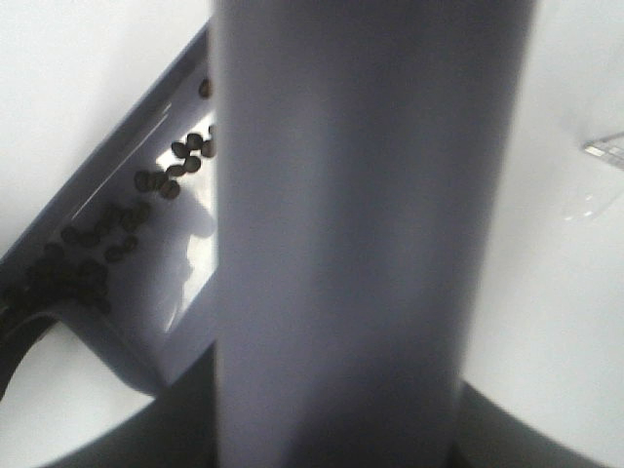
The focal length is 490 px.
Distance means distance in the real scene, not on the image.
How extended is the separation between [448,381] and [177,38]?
0.696 ft

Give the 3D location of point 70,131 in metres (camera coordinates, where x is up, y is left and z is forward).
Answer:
(0.044, 0.123, 0.251)

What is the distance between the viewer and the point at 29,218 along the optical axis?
0.26 metres

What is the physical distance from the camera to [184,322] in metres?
0.25

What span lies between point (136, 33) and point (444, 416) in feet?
0.76

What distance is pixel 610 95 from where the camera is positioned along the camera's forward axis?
22.2 centimetres

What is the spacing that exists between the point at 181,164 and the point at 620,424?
248mm

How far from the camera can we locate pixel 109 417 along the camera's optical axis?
0.27 metres

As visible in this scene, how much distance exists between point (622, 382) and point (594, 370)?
0.57 inches

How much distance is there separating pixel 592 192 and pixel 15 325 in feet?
0.97

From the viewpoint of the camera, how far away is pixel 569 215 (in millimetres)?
229

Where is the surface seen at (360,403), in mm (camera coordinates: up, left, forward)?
(-26, -7, 69)

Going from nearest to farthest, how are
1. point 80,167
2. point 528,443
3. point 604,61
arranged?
point 528,443
point 604,61
point 80,167

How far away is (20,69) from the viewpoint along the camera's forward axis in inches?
9.87

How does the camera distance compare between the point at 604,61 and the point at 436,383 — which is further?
the point at 604,61

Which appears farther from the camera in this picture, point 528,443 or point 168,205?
point 168,205

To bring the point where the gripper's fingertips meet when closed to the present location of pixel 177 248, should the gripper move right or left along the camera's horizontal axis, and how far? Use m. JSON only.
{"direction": "left", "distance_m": 0.069}

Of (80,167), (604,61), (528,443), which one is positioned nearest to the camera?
(528,443)

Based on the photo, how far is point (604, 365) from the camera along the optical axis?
234 mm

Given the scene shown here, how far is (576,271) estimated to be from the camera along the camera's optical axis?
23.1 cm

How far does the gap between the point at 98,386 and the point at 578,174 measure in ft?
0.87

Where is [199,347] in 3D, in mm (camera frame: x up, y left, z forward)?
(-67, 58, 252)

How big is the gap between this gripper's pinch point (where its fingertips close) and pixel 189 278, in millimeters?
144

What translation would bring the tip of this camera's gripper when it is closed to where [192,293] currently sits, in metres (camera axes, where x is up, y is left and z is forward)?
(-0.008, 0.062, 0.130)

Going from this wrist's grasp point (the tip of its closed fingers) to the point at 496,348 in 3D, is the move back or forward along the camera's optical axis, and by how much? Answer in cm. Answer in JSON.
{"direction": "forward", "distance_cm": 11.8}

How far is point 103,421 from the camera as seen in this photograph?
0.871ft

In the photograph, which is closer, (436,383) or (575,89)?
(436,383)
